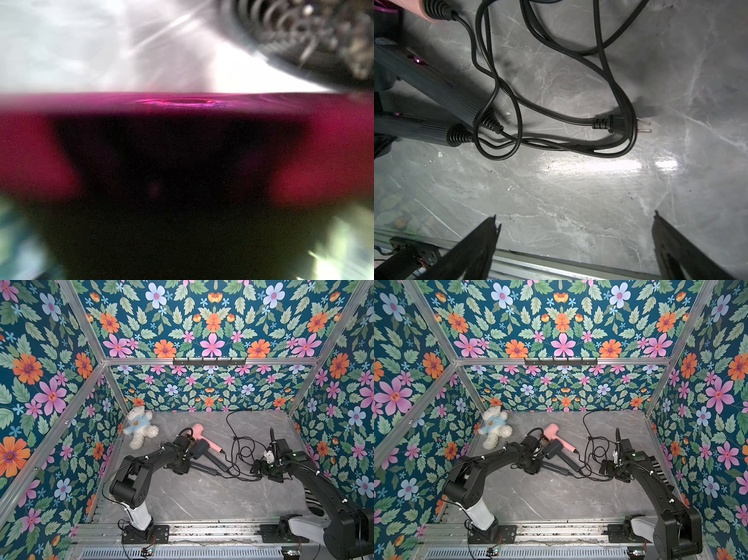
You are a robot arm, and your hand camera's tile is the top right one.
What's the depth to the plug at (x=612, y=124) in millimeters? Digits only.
165
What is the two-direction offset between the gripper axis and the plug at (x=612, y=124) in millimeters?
right by 43, then up by 25
